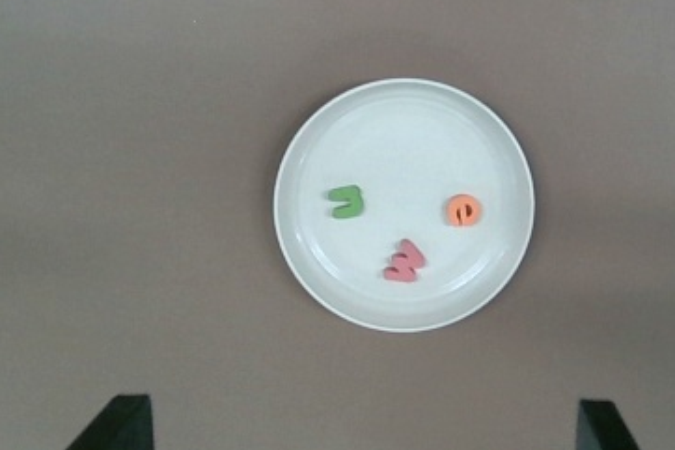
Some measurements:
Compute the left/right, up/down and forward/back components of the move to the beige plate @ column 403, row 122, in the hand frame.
right: 0.3 centimetres / up: 3.7 centimetres / forward: 39.9 centimetres
